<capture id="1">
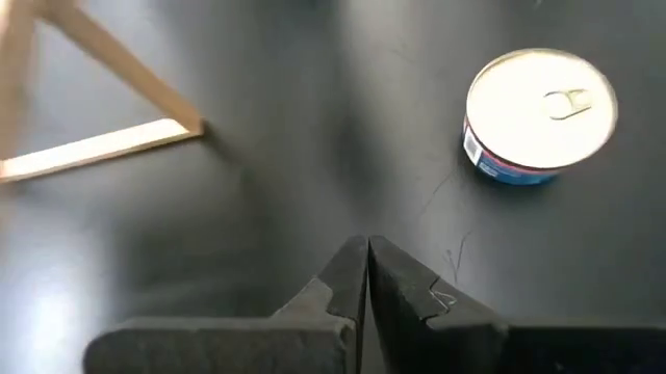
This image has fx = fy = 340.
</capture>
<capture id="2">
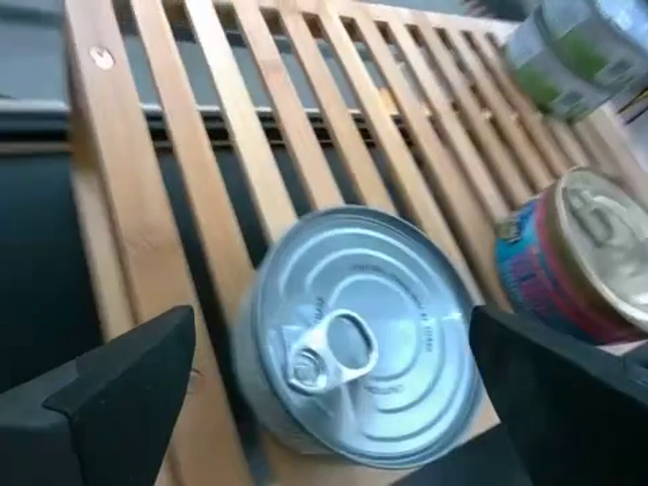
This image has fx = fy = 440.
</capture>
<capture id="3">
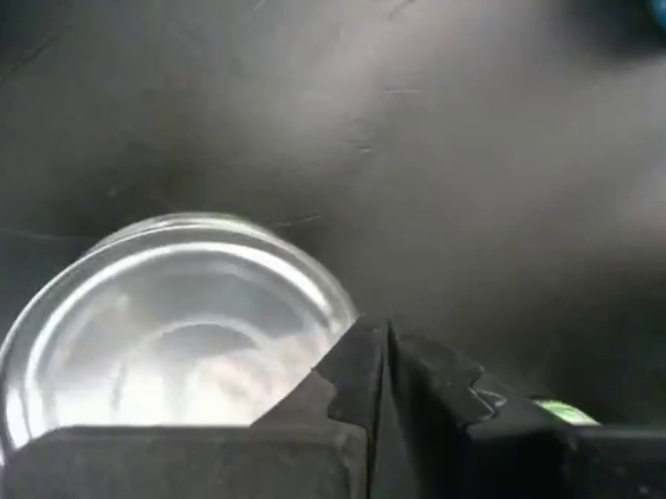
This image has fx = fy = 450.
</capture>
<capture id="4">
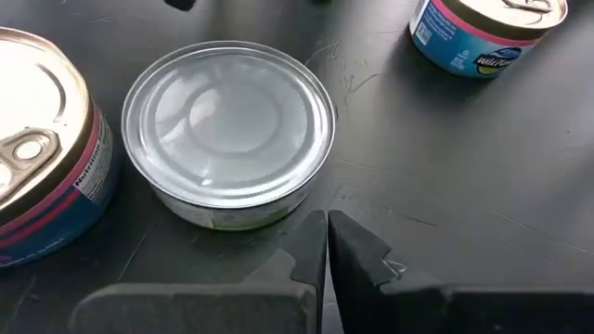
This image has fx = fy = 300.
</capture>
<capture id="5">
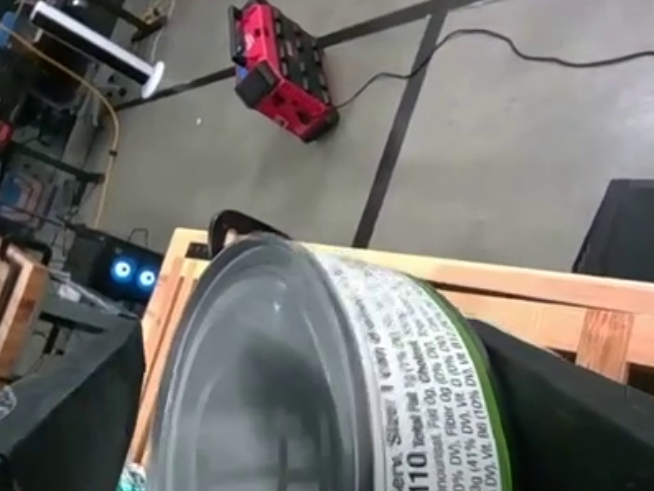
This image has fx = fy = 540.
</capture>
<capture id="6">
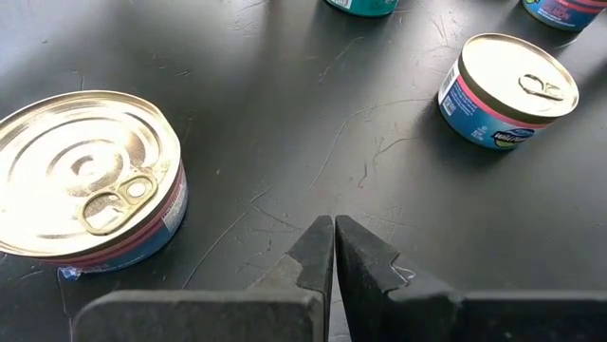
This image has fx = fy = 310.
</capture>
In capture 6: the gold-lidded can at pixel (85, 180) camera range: 4.9 in
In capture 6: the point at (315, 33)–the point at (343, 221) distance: 8.7 in
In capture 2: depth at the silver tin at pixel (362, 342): 5.5 in
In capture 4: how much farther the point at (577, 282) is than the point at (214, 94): 0.9 in
